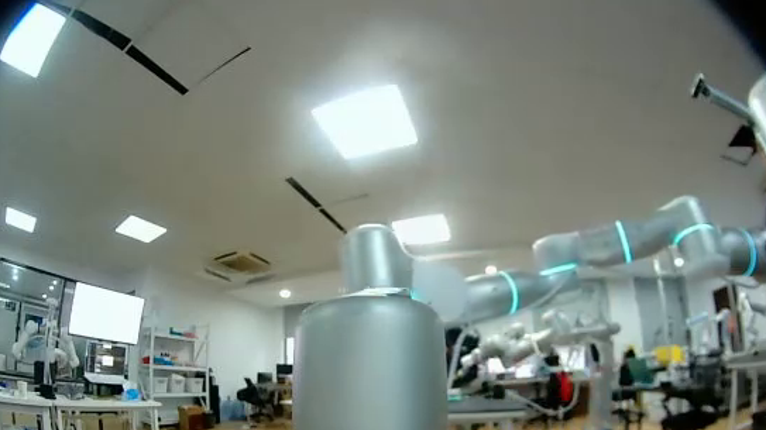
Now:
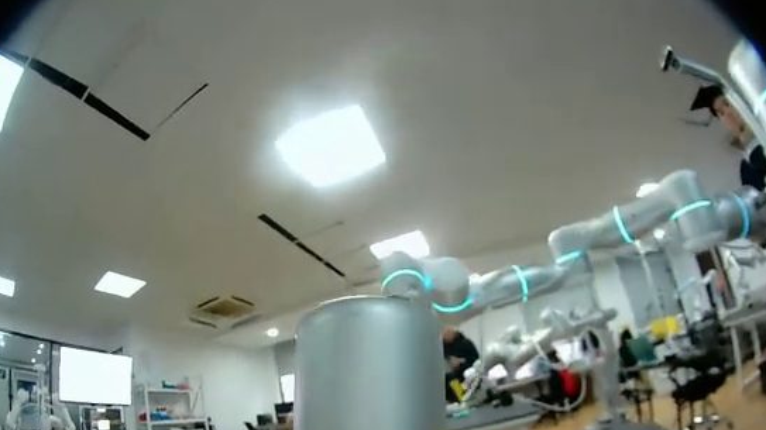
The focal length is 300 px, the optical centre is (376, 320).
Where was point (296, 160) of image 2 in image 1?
[330, 130]
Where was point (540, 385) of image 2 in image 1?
[538, 388]
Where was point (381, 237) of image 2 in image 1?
[405, 215]
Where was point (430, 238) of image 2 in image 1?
[452, 224]
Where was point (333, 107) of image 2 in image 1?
[372, 84]
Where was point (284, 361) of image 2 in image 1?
[292, 322]
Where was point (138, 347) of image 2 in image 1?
[152, 291]
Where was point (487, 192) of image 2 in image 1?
[514, 188]
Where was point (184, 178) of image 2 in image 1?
[217, 134]
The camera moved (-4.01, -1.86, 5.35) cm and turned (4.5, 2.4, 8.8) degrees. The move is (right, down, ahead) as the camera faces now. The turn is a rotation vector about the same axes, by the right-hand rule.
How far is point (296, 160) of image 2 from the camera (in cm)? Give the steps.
Same point in image 1: (330, 130)
Lens distortion: too large to triangulate
Depth by eye ≈ 175.0 cm
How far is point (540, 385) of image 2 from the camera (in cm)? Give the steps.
Same point in image 1: (538, 388)
Lens distortion: too large to triangulate
Depth by eye ≈ 426.3 cm
